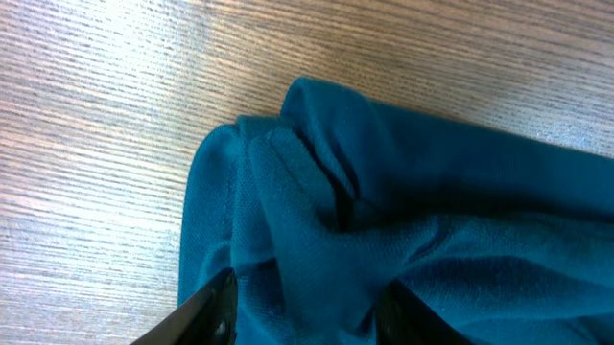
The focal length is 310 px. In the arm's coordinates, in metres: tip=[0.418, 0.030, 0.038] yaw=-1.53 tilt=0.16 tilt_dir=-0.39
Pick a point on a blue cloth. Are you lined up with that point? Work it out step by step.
Blue cloth: at (355, 193)
Where the gripper would land: (303, 275)
Error right in the image ≈ 0.022 m
Error up in the image ≈ 0.016 m
Image right, in the arm's axes = (cos(yaw), sin(yaw)) = (cos(-1.53), sin(-1.53)) = (0.041, -0.999)
Image up, in the arm's axes = (-sin(yaw), cos(yaw)) = (0.999, 0.041)
Move = error right × image right + error up × image up = 0.022 × (0.041, -0.999) + 0.016 × (0.999, 0.041) = (0.017, -0.021) m
Goal = tip + move = (0.418, 0.030) + (0.017, -0.021) = (0.435, 0.009) m
Length of the move = √(0.017² + (-0.021)²) = 0.027 m
Lined up (within 0.02 m)? 0.027 ≥ 0.02, so no
